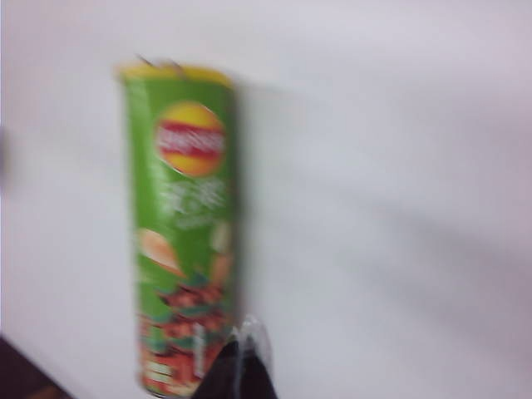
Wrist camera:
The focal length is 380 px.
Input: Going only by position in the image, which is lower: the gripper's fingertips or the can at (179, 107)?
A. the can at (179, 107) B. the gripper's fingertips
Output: B
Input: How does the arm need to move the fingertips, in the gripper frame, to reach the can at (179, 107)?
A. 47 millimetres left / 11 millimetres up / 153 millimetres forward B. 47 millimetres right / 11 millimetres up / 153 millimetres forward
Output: A
